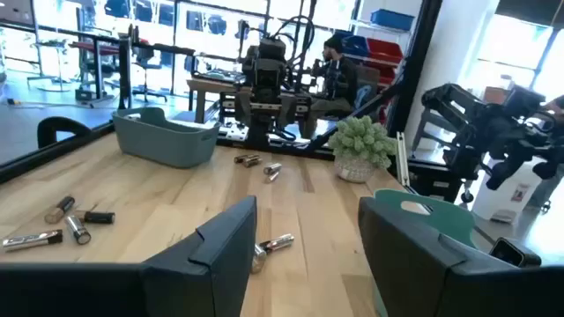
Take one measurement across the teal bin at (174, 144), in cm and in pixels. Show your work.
Actual size: about 17.6 cm
Edges: (115, 124), (213, 149)
Size in pixels = sqrt((213 - 115)^2 + (149 - 124)^2) = 101 px
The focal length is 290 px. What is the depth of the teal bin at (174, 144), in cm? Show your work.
Distance = focal length * actual size / size in pixels = 290 * 17.6 / 101 = 50.5 cm
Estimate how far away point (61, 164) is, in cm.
44.5
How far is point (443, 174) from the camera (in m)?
0.723
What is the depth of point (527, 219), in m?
2.148
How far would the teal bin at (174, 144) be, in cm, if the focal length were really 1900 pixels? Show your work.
Distance = focal length * actual size / size in pixels = 1900 * 17.6 / 101 = 331.1 cm
